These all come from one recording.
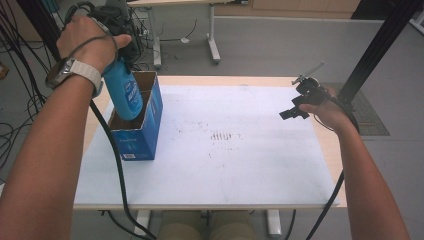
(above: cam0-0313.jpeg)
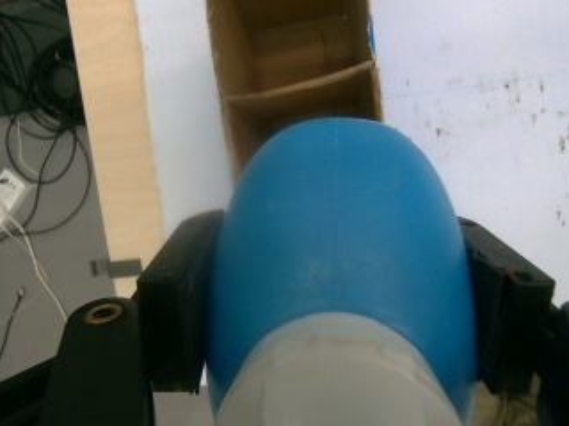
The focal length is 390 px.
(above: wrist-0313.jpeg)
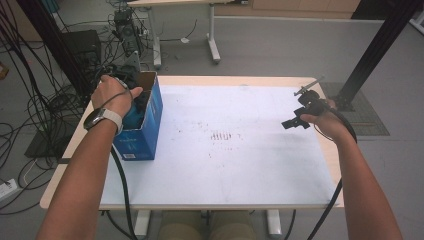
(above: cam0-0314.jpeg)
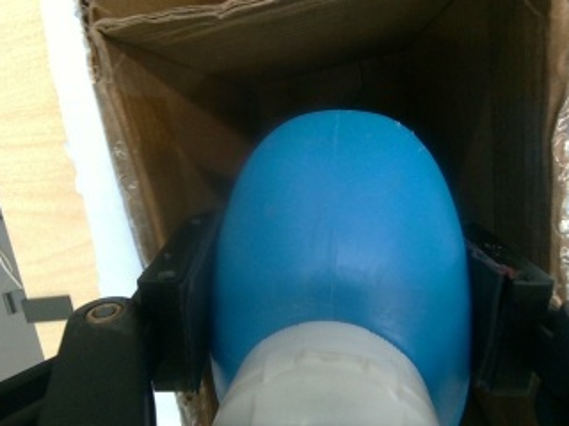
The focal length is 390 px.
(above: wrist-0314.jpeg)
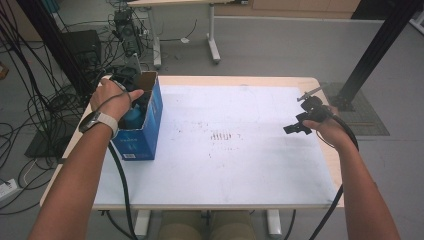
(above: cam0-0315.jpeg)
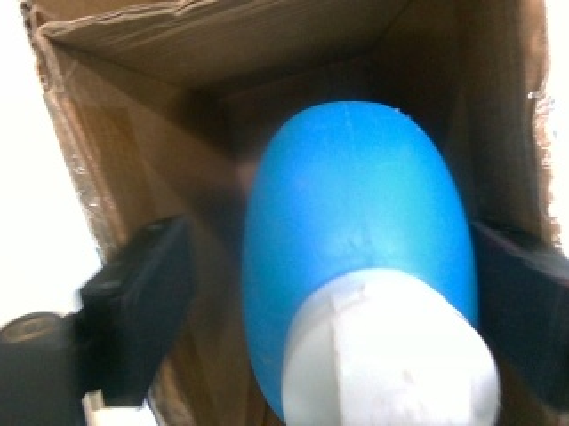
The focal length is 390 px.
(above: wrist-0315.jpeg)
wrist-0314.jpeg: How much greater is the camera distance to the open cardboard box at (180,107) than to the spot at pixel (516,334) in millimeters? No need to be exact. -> 53 mm
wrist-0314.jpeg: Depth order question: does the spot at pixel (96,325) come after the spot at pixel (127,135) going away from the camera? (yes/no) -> no
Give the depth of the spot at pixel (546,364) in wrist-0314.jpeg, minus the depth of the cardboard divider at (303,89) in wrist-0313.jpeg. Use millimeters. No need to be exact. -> -176 mm
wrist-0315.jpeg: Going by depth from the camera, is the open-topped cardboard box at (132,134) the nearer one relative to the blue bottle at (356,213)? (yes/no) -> no
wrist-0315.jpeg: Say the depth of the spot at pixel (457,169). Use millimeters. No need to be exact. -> 123 mm
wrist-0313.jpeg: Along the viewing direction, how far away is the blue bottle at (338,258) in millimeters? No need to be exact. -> 71 mm
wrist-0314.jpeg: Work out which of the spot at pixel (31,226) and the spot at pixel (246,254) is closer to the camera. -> the spot at pixel (246,254)
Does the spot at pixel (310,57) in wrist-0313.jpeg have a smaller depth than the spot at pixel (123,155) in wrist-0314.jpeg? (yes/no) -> no
